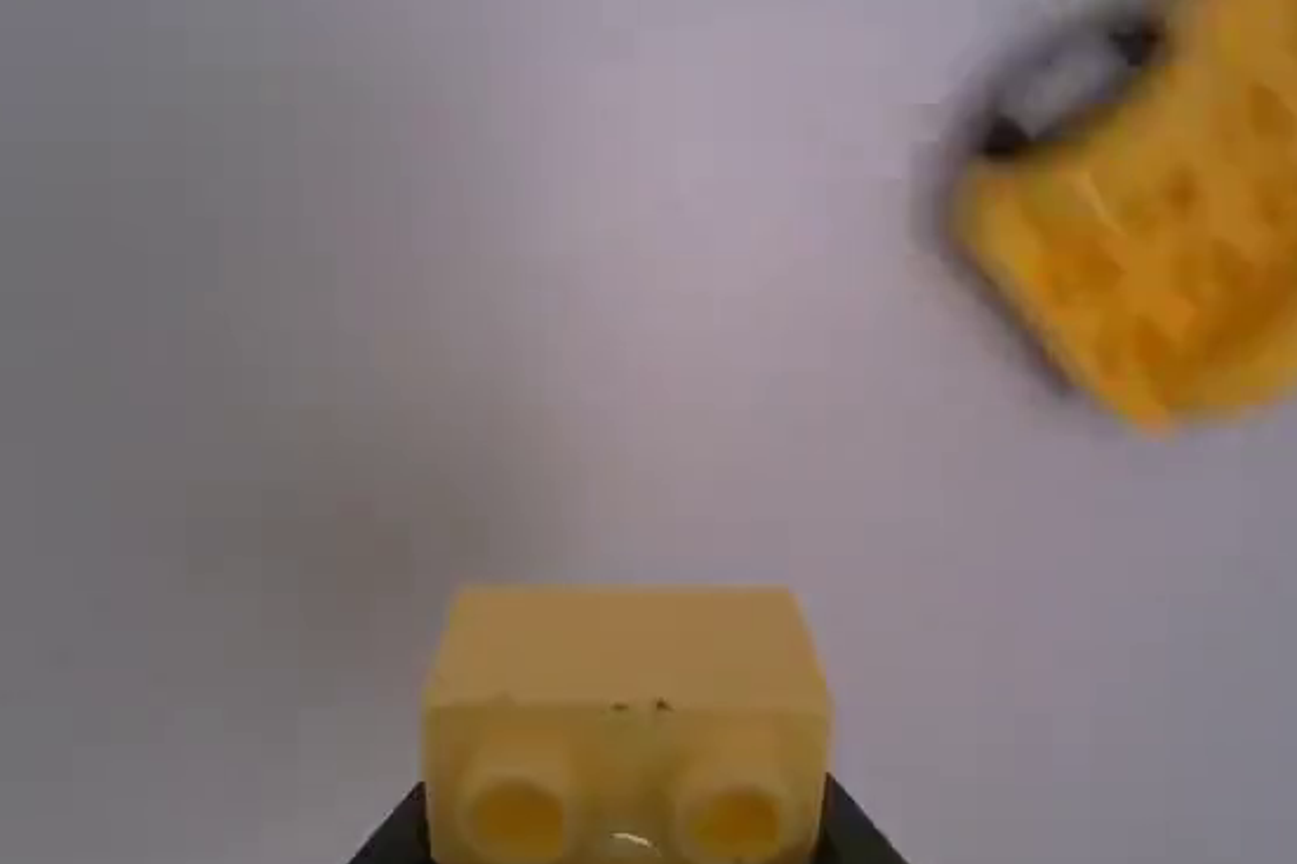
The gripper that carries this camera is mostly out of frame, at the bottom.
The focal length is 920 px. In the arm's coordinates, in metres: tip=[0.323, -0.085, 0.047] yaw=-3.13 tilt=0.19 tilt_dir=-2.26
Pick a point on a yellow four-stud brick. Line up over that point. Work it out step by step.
Yellow four-stud brick: at (629, 653)
Where the gripper would land: (625, 822)
Gap right in the picture ~ 0.000 m
Gap up in the picture ~ 0.022 m
Picture right, in the arm's axes = (cos(yaw), sin(yaw)) = (cos(-3.13), sin(-3.13)) = (-1.000, -0.012)
Picture up, in the arm's axes = (-sin(yaw), cos(yaw)) = (0.012, -1.000)
Move = gap right * picture right + gap up * picture up = 0.000 * (-1.000, -0.012) + 0.022 * (0.012, -1.000) = (0.000, -0.022) m
New position = tip + move = (0.323, -0.085) + (0.000, -0.022) = (0.323, -0.107) m
Length of the move = sqrt(0.000**2 + (-0.022)**2) = 0.022 m
Already lined up (within 0.02 m)? 0.022 >= 0.02, so no
